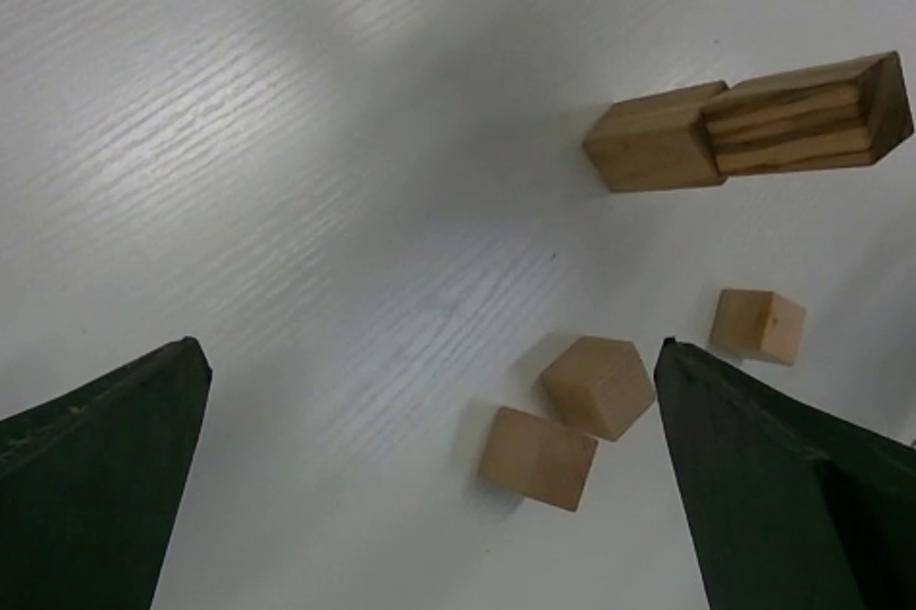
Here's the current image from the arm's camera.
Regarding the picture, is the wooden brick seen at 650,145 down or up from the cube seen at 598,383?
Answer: up
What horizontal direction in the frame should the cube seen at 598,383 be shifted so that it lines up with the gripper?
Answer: left
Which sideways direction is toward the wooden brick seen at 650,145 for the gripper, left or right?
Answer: right
